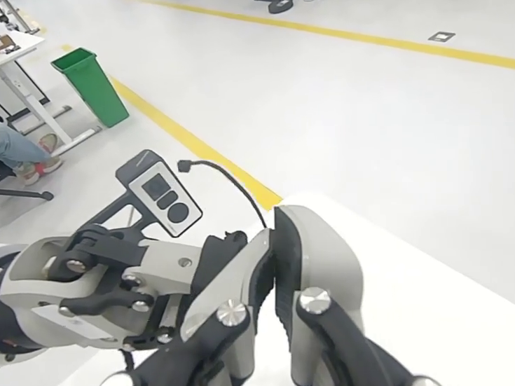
- I'm curious how wide the green bin at (90, 83) is. Give it in m.
- 0.23 m
- How far off is the table at (497, 370) from whoever took this picture, in m?
- 0.31 m
- What is the depth value of the green bin at (90, 83), in m?
- 2.10 m
